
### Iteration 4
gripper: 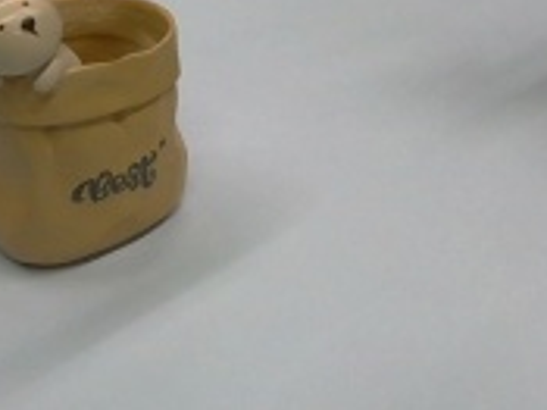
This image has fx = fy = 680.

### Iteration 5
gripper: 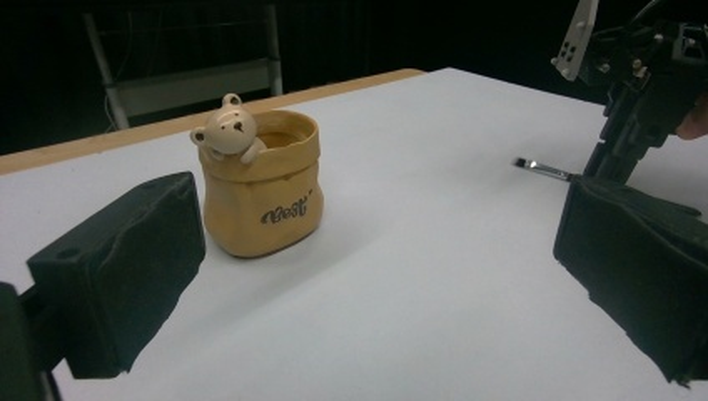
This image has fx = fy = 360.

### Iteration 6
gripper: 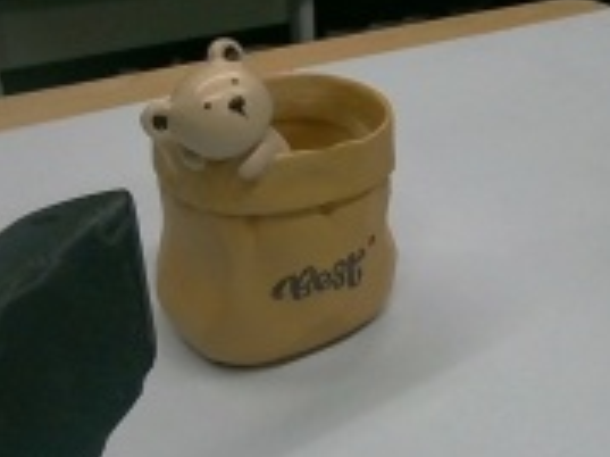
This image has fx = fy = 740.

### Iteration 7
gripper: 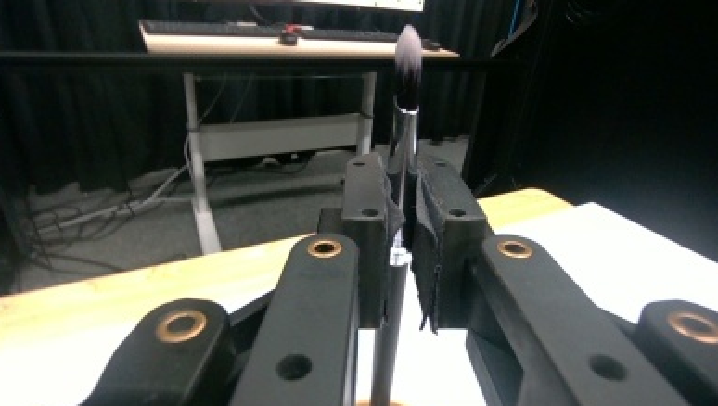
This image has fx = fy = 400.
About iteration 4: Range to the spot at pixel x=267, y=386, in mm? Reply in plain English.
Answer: Looks like 214 millimeters.
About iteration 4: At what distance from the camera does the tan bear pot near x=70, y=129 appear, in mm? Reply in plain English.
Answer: Close to 220 millimeters.
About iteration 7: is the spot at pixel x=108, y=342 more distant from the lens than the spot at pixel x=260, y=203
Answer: No
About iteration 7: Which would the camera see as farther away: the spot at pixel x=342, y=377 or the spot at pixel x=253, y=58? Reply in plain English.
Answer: The spot at pixel x=253, y=58.
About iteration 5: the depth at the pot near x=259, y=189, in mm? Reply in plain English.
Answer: I'd say 222 millimeters.
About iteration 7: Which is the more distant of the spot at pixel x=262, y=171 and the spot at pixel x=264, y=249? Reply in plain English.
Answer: It would be the spot at pixel x=262, y=171.
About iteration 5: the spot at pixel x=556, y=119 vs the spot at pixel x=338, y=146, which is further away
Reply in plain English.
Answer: Probably the spot at pixel x=556, y=119.
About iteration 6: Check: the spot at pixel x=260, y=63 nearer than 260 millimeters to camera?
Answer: No
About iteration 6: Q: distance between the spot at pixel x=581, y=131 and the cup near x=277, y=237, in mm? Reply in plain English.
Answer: My estimate is 261 millimeters.
